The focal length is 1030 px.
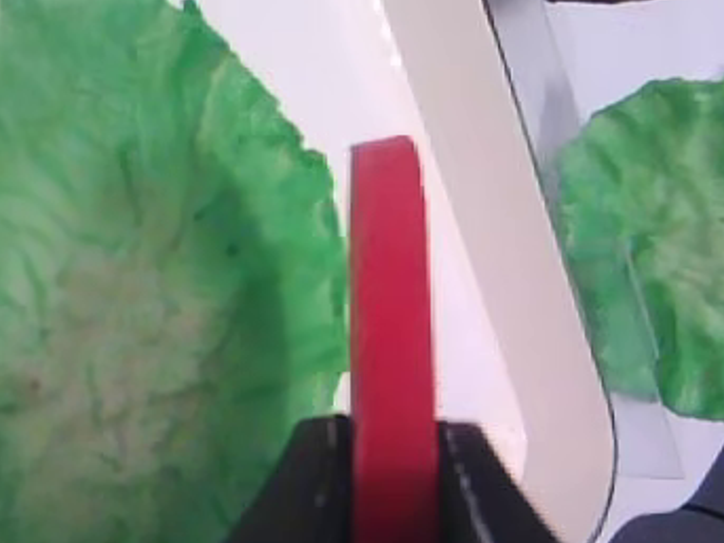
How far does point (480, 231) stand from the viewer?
28.3cm

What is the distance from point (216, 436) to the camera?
19.4cm

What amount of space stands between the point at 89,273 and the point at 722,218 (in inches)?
7.92

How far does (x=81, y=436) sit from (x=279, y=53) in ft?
0.339

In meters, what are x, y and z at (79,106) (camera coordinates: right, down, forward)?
(-0.047, -0.028, 0.174)

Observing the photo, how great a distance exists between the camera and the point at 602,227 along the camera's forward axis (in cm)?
31.7

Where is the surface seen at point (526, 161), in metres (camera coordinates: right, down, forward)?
(0.043, -0.029, 0.270)

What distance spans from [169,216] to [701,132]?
174mm

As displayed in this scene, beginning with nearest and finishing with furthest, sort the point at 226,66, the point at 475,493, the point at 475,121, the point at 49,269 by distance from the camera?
the point at 475,493
the point at 49,269
the point at 226,66
the point at 475,121

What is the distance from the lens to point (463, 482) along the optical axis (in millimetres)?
100

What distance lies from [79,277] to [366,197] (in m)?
0.078

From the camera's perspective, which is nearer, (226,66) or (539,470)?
(226,66)

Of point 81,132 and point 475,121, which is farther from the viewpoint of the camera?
point 475,121

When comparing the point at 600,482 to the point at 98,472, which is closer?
the point at 98,472

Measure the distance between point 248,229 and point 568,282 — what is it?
0.112 metres

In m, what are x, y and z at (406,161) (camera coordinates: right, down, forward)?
(0.005, -0.012, 0.115)

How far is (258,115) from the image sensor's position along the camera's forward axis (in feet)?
0.654

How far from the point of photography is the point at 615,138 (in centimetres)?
30.9

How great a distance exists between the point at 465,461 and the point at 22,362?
0.290ft

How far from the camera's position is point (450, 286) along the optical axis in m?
0.282

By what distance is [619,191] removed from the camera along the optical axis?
31.5cm

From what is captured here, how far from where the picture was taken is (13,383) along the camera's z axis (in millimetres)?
164

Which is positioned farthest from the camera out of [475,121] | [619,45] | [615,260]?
[619,45]
